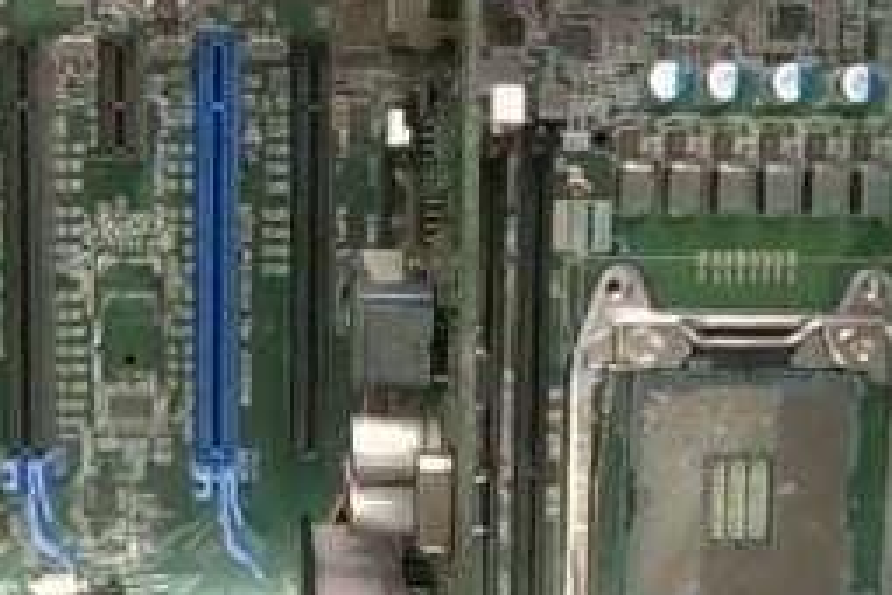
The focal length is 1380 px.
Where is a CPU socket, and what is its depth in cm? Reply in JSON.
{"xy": [732, 547], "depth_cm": 30.6}
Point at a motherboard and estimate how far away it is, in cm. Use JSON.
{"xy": [78, 302], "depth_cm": 30.3}
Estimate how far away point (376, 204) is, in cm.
30.0
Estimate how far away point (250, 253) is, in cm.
30.0
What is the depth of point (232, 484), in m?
0.302
